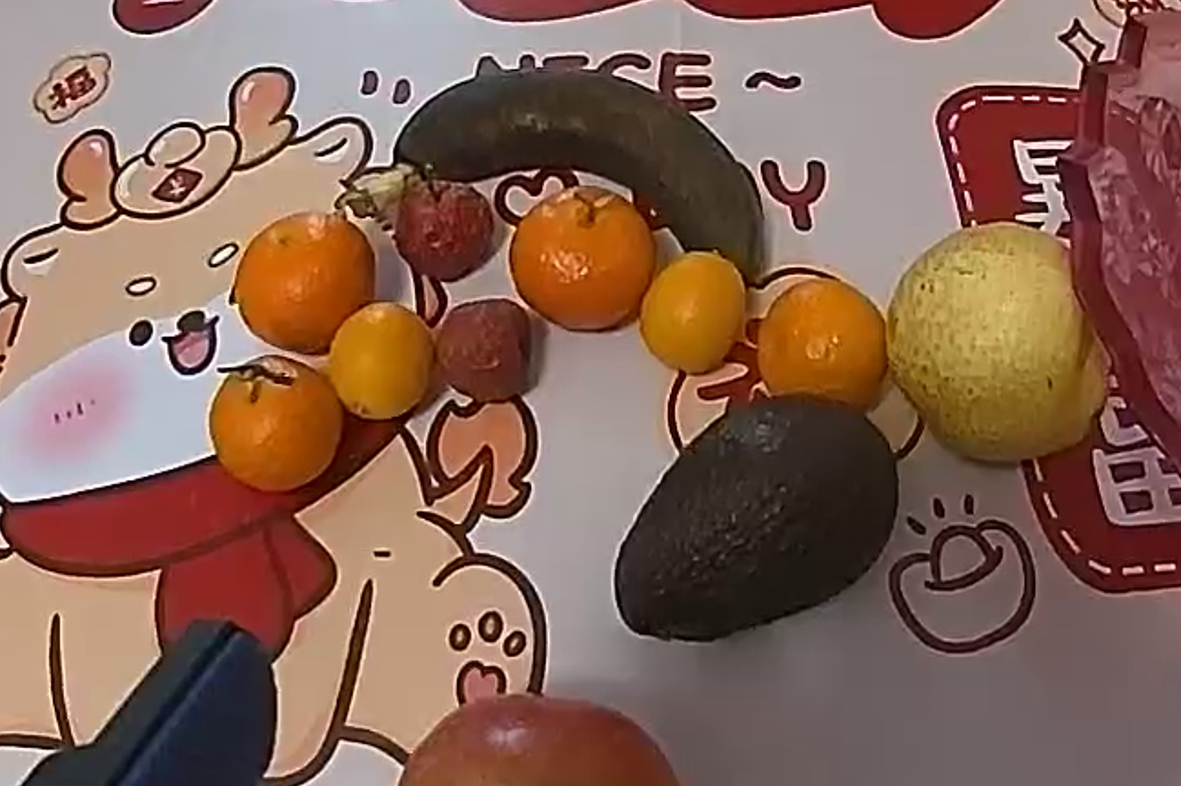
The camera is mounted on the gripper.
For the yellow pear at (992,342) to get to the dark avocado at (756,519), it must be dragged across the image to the left.
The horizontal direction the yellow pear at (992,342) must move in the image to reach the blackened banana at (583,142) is left.
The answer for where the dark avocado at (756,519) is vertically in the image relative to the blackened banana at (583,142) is down.
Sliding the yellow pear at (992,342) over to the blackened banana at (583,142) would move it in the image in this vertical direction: up.
